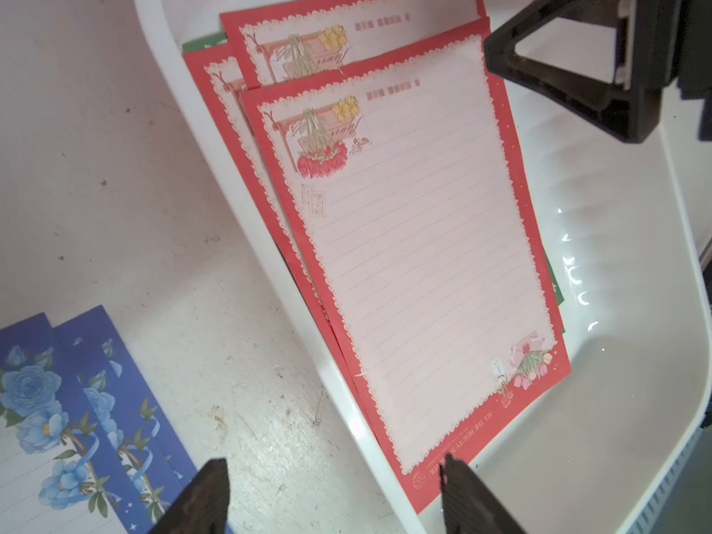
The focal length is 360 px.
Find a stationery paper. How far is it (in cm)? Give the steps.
Pixel: (389, 144)
Endpoints: (364, 61), (482, 448)
Apparent size = √((482 - 364)² + (448 - 61)²) = 405 px
Actual size ≈ 25.1 cm
Distance = focal length × actual size / apparent size = 360 × 25.1 / 405 = 22.3 cm
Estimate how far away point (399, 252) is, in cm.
22.4
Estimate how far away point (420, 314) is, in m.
0.231
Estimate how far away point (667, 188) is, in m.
0.222
